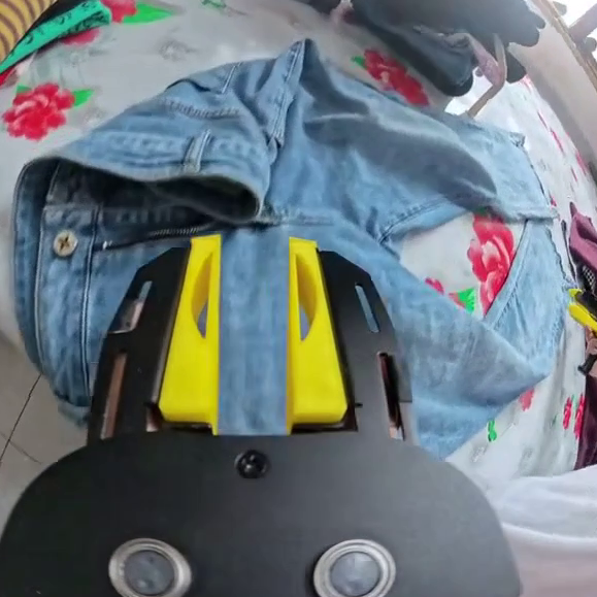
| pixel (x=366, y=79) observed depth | 15.7 inches |
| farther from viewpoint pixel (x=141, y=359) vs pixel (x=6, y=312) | pixel (x=6, y=312) |
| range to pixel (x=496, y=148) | 22.5 inches |
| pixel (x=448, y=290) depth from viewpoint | 15.1 inches |
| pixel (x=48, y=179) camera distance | 6.4 inches |
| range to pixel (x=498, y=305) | 17.0 inches |
